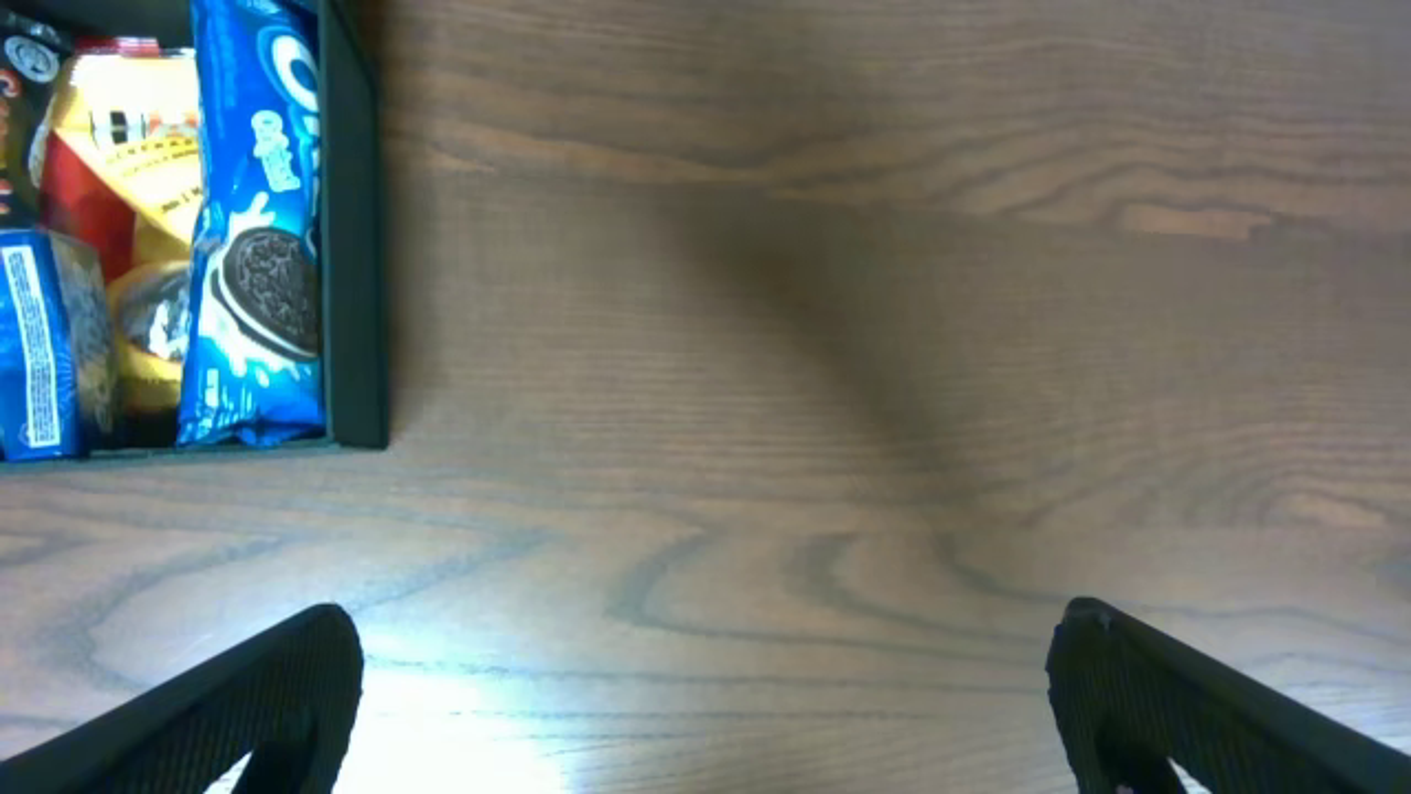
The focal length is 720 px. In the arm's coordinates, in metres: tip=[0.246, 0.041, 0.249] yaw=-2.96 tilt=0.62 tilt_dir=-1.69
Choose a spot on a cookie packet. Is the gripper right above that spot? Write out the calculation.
Cookie packet: at (252, 378)
Where the gripper would land: (590, 547)
Error right in the picture ≈ -0.119 m
Error up in the picture ≈ 0.060 m
Picture right, in the arm's axes = (cos(yaw), sin(yaw)) = (cos(-2.96), sin(-2.96)) = (-0.984, -0.181)
Picture up, in the arm's axes = (-sin(yaw), cos(yaw)) = (0.181, -0.984)
Move = error right × picture right + error up × picture up = -0.119 × (-0.984, -0.181) + 0.060 × (0.181, -0.984) = (0.128, -0.038) m
Target = tip + move = (0.246, 0.041) + (0.128, -0.038) = (0.374, 0.003) m
Distance to move = √(0.128² + (-0.038)²) = 0.134 m
Lined up (within 0.02 m)? 0.134 ≥ 0.02, so no
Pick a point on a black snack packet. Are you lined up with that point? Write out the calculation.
Black snack packet: at (36, 51)
Where the gripper would land: (590, 547)
Error right in the picture ≈ -0.222 m
Error up in the picture ≈ 0.191 m
Picture right, in the arm's axes = (cos(yaw), sin(yaw)) = (cos(-2.96), sin(-2.96)) = (-0.984, -0.181)
Picture up, in the arm's axes = (-sin(yaw), cos(yaw)) = (0.181, -0.984)
Move = error right × picture right + error up × picture up = -0.222 × (-0.984, -0.181) + 0.191 × (0.181, -0.984) = (0.253, -0.148) m
Target = tip + move = (0.246, 0.041) + (0.253, -0.148) = (0.499, -0.107) m
Distance to move = √(0.253² + (-0.148)²) = 0.293 m
Lined up (within 0.02 m)? 0.293 ≥ 0.02, so no
